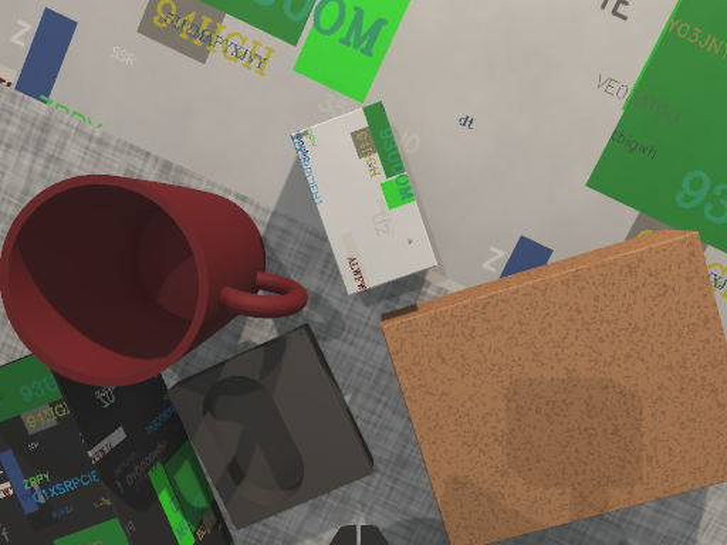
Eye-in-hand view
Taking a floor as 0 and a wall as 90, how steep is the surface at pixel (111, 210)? 89°
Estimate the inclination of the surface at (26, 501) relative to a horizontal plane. 0°
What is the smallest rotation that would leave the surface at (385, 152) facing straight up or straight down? 0°
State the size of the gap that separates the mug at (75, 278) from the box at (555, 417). 4.1 cm
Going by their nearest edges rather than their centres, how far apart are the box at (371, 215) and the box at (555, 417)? 2.1 cm
